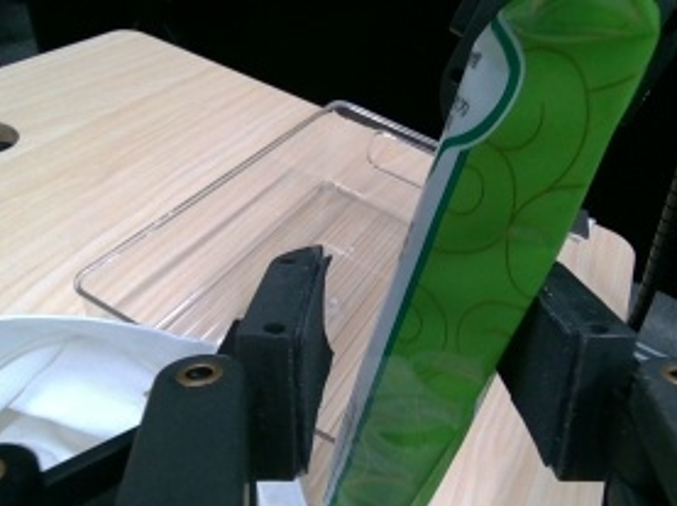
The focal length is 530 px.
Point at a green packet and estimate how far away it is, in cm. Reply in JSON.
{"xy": [560, 55], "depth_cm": 7.3}
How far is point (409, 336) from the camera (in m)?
0.10
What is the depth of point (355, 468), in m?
0.11
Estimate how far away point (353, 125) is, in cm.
42.2
